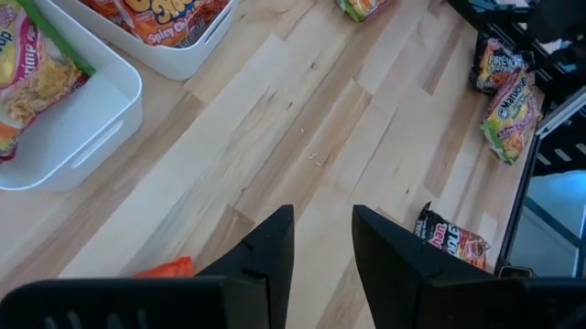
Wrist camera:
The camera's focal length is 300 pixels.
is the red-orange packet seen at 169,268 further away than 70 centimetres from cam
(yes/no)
no
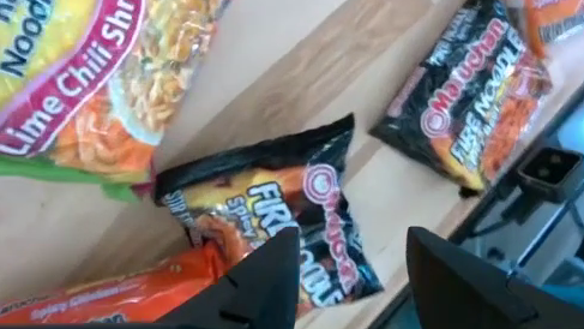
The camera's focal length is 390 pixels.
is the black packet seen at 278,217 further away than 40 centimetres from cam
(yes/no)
no
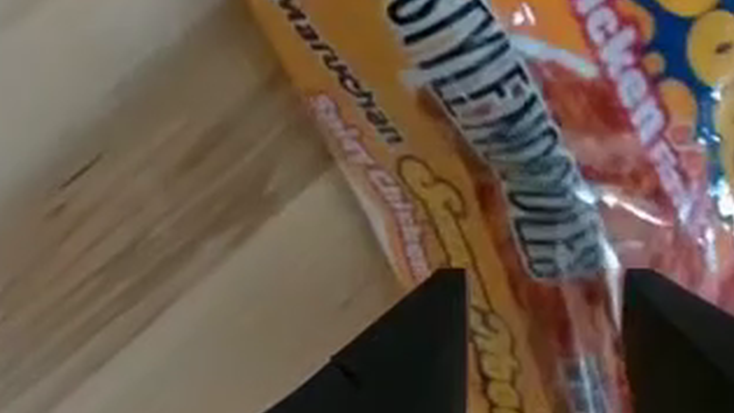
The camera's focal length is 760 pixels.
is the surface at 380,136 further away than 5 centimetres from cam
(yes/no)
yes
